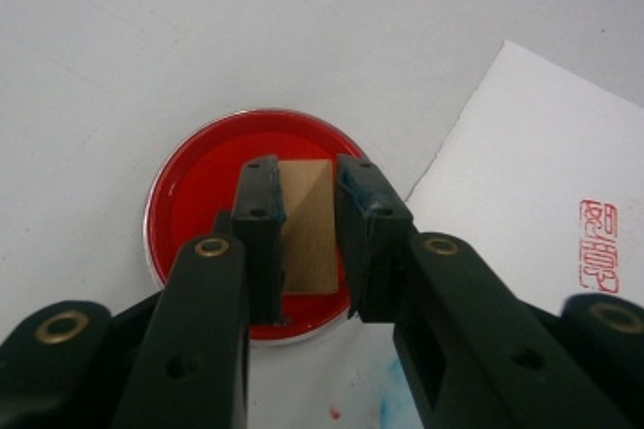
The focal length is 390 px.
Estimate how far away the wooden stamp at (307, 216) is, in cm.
10.4
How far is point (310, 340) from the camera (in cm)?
12.8
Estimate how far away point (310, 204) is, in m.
0.101
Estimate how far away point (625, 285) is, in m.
0.132
